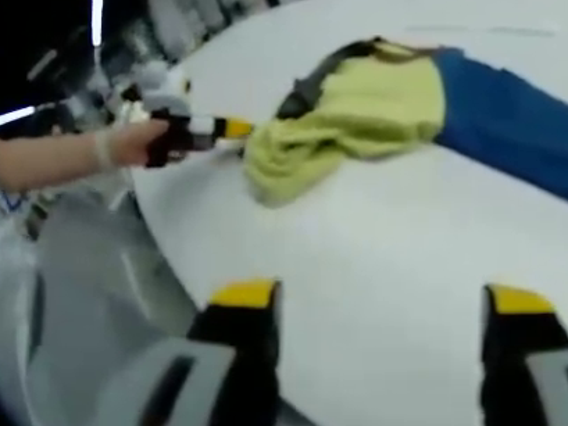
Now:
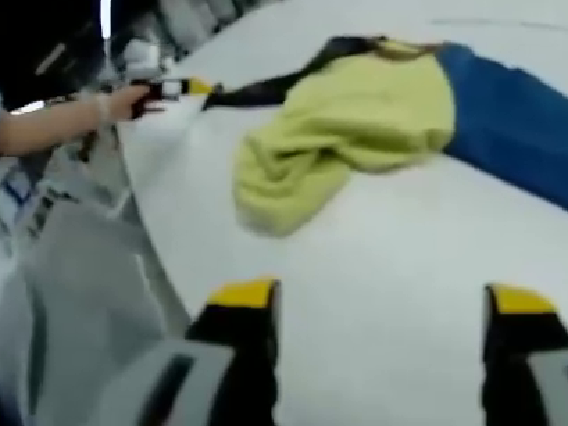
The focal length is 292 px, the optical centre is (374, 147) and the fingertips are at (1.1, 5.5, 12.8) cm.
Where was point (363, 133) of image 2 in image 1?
[362, 127]
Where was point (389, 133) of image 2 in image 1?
[386, 127]
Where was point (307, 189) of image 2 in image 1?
[307, 174]
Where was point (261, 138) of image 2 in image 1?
[272, 132]
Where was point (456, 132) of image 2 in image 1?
[445, 124]
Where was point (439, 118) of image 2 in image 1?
[431, 112]
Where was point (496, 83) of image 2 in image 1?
[484, 82]
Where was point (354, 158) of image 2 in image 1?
[351, 148]
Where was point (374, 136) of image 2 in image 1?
[371, 129]
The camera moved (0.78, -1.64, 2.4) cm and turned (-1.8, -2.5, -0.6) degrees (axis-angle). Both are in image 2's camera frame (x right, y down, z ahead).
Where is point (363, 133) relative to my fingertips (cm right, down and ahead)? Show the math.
Same point in image 1: (362, 127)
Lens distortion: small
With the camera's turn undone = (362, 127) rotated by (1.8, 2.5, 0.6) degrees = (375, 118)
Disparity in y = 118 - 133 = -15 px
Pixels from centre = 118 - 147 = -29 px
Depth = (focal length * move down - pixels from centre * move ahead) / disparity = (292 * (-1.64) - (-29) * 2.4) / (-15) = (-478.88 - (-69.6)) / (-15) = -409.28 / (-15) = 27.3 cm
Right of the camera = (x - centre x) * depth / focal length = (363 - 374) * 27.3 / 292 = -1.0 cm
Down from the camera = (y - centre y) * depth / focal length = (133 - 147) * 27.3 / 292 = -1.3 cm
Offset = (right, down, depth) - fingertips = (-1.0, -1.3, 27.3) - (1.1, 5.5, 12.8) = (-2.1, -6.8, 14.5) cm
Would the fingertips close on that exact spot? no
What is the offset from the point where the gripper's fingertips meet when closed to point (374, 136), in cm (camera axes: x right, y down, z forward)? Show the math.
Same point in image 1: (371, 129)
Lens distortion: small
With the camera's turn undone = (371, 129) rotated by (1.8, 2.5, 0.6) degrees = (384, 120)
Disparity in y = 120 - 136 = -16 px
Pixels from centre = 120 - 147 = -27 px
Depth = (focal length * move down - pixels from centre * move ahead) / disparity = (292 * (-1.64) - (-27) * 2.4) / (-16) = (-478.88 - (-64.8)) / (-16) = -414.08 / (-16) = 25.9 cm
Right of the camera = (x - centre x) * depth / focal length = (374 - 374) * 25.9 / 292 = 0.0 cm
Down from the camera = (y - centre y) * depth / focal length = (136 - 147) * 25.9 / 292 = -1.0 cm
Offset = (right, down, depth) - fingertips = (0.0, -1.0, 25.9) - (1.1, 5.5, 12.8) = (-1.1, -6.5, 13.1) cm
Would the fingertips close on that exact spot? no
